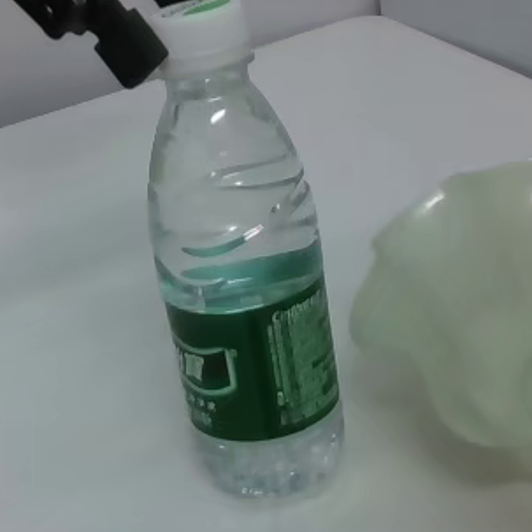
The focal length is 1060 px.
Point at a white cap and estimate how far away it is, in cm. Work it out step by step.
Pixel: (206, 34)
Endpoints: (166, 44), (246, 24)
Size in the image = √((246 − 166)² + (44 − 24)²) = 82 px
Actual size ≈ 2.8 cm
Distance = focal length × actual size / size in the image = 1060 × 2.8 / 82 = 36.2 cm
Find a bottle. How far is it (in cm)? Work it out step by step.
Pixel: (232, 216)
Endpoints: (199, 1), (275, 496)
Size in the image = √((275 − 199)² + (496 − 1)²) = 501 px
Actual size ≈ 18.4 cm
Distance = focal length × actual size / size in the image = 1060 × 18.4 / 501 = 38.9 cm
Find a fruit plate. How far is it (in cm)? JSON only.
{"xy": [483, 266], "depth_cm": 46.6}
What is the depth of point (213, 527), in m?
0.403
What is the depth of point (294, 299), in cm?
38.5
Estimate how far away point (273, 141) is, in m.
0.371
